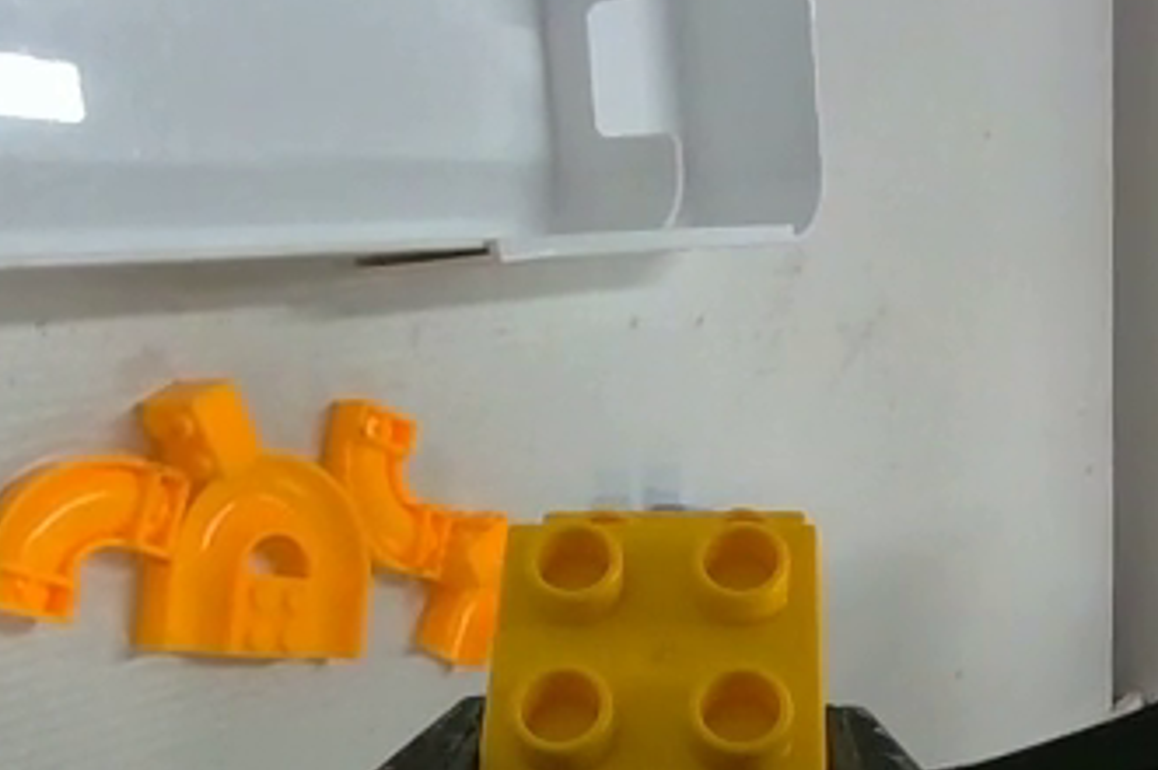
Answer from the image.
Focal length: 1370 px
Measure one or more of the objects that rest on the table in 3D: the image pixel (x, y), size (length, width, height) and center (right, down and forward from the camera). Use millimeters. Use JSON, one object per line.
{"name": "orange curved toy block", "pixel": [271, 558], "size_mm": [48, 48, 15], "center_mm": [-61, 28, 270]}

